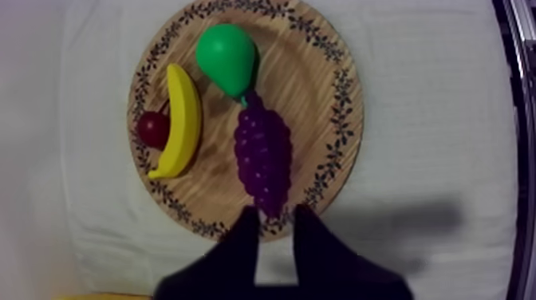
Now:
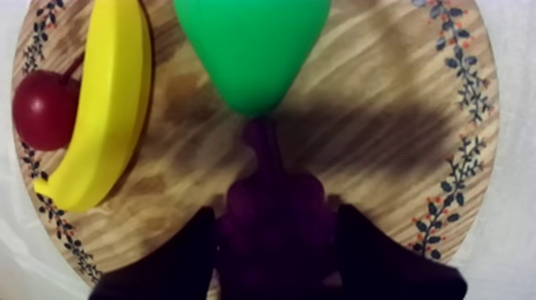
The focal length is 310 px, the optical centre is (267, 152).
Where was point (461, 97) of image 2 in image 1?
[326, 55]
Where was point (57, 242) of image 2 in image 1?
[163, 207]
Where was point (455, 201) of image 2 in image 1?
[345, 102]
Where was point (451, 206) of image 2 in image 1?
[344, 105]
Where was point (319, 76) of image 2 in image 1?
[265, 75]
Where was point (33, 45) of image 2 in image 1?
[137, 106]
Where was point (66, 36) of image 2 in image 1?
[155, 97]
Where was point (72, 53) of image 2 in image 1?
[159, 104]
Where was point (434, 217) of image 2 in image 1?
[338, 114]
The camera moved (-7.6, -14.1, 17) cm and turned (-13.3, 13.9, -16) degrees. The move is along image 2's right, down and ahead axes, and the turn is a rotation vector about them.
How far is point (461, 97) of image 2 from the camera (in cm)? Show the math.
Same point in image 1: (326, 55)
Lens distortion: too large to triangulate
Depth ≈ 13.7 cm
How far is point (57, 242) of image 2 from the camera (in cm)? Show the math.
Same point in image 1: (163, 207)
Lens distortion: too large to triangulate
Depth ≈ 19.5 cm
